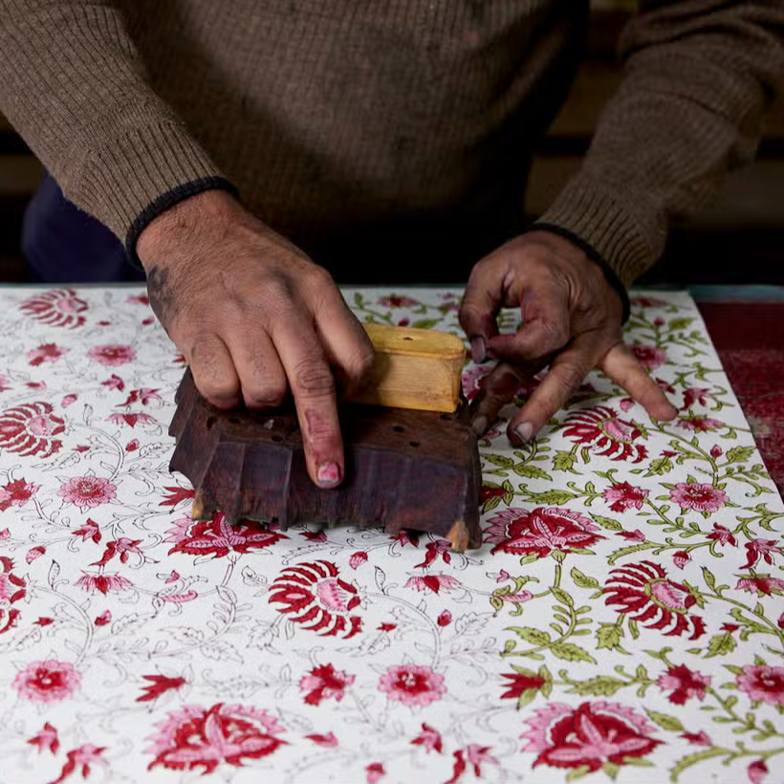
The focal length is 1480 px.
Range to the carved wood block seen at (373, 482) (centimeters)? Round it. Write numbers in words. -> Eighty-seven centimetres
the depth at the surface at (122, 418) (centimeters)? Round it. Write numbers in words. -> Ninety-eight centimetres
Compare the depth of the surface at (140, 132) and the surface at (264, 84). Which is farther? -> The surface at (264, 84)
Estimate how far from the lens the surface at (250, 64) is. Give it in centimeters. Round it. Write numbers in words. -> One hundred twelve centimetres
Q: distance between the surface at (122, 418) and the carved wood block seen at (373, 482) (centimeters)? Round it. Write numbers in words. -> Twenty centimetres
